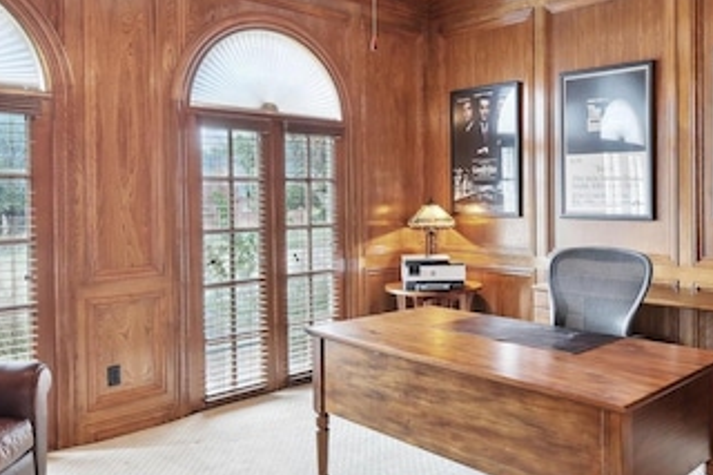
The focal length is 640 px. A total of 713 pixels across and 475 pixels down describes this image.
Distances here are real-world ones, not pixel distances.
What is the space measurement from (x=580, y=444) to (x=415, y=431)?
0.76 meters

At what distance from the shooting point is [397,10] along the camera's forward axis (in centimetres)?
504

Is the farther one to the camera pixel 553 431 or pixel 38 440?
pixel 38 440

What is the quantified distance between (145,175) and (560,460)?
116 inches

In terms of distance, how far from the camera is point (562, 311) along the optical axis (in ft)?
10.1

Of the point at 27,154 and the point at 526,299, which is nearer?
the point at 27,154

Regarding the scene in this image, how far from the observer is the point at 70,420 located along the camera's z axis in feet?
12.5

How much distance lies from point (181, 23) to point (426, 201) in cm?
232

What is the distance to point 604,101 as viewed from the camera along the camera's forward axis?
4003mm

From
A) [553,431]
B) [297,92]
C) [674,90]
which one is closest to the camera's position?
[553,431]

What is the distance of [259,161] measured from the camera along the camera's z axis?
4.46 meters

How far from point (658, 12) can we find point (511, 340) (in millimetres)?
2471

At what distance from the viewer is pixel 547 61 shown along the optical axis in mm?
4368

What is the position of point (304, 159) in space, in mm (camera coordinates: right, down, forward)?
(-345, -570, 4667)

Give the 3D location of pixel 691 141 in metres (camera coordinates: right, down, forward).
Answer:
(2.01, -0.57, 3.54)

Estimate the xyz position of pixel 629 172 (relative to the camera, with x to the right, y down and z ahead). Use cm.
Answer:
(177, -42, 389)

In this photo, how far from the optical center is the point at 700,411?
2139 mm

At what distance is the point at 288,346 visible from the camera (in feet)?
15.4

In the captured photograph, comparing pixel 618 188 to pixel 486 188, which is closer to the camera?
pixel 618 188

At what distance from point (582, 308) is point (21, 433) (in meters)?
2.46

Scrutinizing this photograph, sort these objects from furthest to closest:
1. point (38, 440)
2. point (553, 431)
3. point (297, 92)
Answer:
point (297, 92) > point (38, 440) > point (553, 431)

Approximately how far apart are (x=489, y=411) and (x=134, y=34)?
9.93ft

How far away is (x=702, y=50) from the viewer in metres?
3.49
